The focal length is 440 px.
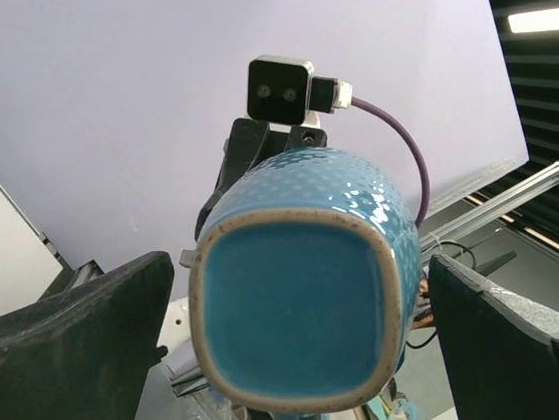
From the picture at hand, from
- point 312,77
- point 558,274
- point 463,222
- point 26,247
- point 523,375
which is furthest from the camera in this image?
point 558,274

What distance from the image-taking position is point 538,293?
10.216 ft

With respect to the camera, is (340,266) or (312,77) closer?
(340,266)

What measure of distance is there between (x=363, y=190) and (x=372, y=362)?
0.139 ft

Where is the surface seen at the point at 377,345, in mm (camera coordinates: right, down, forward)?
(23, 31, 99)

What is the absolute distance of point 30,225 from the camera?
2.460 feet

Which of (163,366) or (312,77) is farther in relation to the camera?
(163,366)

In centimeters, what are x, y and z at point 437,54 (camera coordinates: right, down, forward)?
(30.2, -29.7, 80.7)

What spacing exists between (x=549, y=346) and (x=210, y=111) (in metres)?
0.737

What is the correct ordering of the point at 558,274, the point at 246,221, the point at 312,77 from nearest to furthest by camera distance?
the point at 246,221, the point at 312,77, the point at 558,274

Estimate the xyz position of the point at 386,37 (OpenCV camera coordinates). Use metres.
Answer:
(0.198, -0.316, 0.782)

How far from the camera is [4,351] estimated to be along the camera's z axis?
0.073 meters

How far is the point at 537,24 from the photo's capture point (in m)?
2.214

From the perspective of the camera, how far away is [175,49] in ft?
2.381

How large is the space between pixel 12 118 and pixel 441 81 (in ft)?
2.465

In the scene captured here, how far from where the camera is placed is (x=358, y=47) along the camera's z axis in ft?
2.549

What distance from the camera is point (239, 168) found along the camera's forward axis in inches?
9.51

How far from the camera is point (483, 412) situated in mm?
97

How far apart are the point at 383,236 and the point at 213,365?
5.0 centimetres

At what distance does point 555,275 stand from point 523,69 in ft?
5.231

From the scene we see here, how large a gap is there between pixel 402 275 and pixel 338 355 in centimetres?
2.4

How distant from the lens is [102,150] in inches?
29.66
